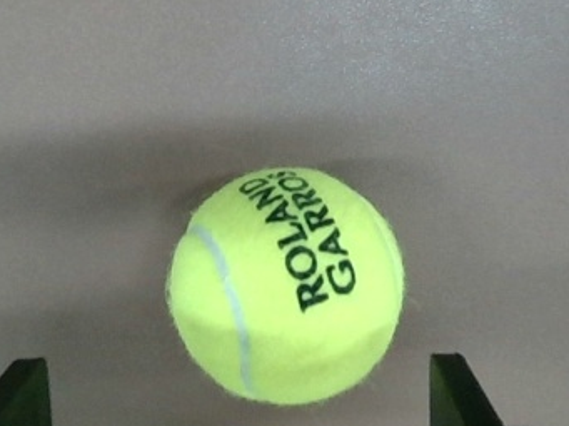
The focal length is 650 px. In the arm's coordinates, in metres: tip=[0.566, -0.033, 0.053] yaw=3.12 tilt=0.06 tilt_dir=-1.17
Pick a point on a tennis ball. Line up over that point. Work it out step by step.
Tennis ball: pixel (287, 276)
Where the gripper would land: (240, 362)
Gap right in the image ≈ 0.013 m
Gap up in the image ≈ 0.023 m
Image right, in the arm's axes = (cos(yaw), sin(yaw)) = (cos(3.12), sin(3.12)) = (-1.000, 0.022)
Image up, in the arm's axes = (-sin(yaw), cos(yaw)) = (-0.022, -1.000)
Move = gap right × image right + gap up × image up = 0.013 × (-1.000, 0.022) + 0.023 × (-0.022, -1.000) = (-0.014, -0.023) m
Target = tip + move = (0.566, -0.033) + (-0.014, -0.023) = (0.552, -0.056) m
Distance to move = √((-0.014)² + (-0.023)²) = 0.027 m
Lined up before moving (within 0.02 m)? 0.027 ≥ 0.02, so no
